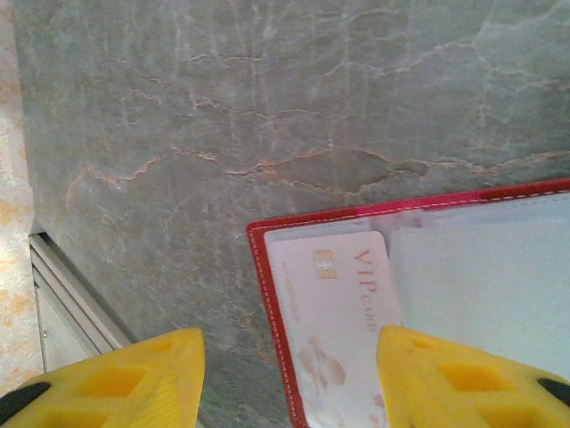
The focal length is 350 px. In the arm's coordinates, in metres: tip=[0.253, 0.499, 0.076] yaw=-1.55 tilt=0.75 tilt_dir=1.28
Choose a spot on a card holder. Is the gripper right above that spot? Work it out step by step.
Card holder: pixel (533, 205)
Where the gripper would land: (374, 284)
Gap right in the picture ≈ 0.044 m
Gap up in the picture ≈ 0.035 m
Picture right, in the arm's axes = (cos(yaw), sin(yaw)) = (cos(-1.55), sin(-1.55)) = (0.021, -1.000)
Picture up, in the arm's axes = (-sin(yaw), cos(yaw)) = (1.000, 0.021)
Move = gap right × picture right + gap up × picture up = 0.044 × (0.021, -1.000) + 0.035 × (1.000, 0.021) = (0.036, -0.043) m
Goal = tip + move = (0.253, 0.499) + (0.036, -0.043) = (0.289, 0.456) m
Distance to move = √(0.036² + (-0.043)²) = 0.056 m
Lined up (within 0.02 m)? 0.056 ≥ 0.02, so no
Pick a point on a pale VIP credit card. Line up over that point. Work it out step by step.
Pale VIP credit card: pixel (335, 292)
Where the gripper would land: (374, 284)
Gap right in the picture ≈ -0.015 m
Gap up in the picture ≈ -0.008 m
Picture right, in the arm's axes = (cos(yaw), sin(yaw)) = (cos(-1.55), sin(-1.55)) = (0.021, -1.000)
Picture up, in the arm's axes = (-sin(yaw), cos(yaw)) = (1.000, 0.021)
Move = gap right × picture right + gap up × picture up = -0.015 × (0.021, -1.000) + (-0.008) × (1.000, 0.021) = (-0.008, 0.015) m
Goal = tip + move = (0.253, 0.499) + (-0.008, 0.015) = (0.245, 0.514) m
Distance to move = √((-0.008)² + 0.015²) = 0.017 m
Lined up before the move (within 0.02 m)? 0.017 < 0.02, so yes
